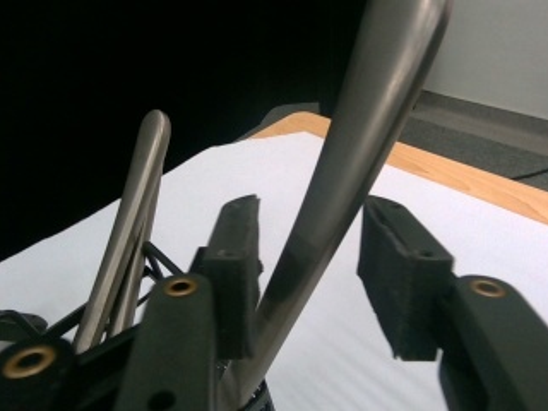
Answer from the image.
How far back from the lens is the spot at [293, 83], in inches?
61.4 inches
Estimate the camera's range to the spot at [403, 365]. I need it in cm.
24.4 centimetres
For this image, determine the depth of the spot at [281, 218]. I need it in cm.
37.3 centimetres
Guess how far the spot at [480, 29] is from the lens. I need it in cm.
152.4 centimetres
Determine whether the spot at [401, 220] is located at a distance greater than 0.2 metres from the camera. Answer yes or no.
No
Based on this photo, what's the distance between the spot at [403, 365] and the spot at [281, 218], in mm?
177 millimetres
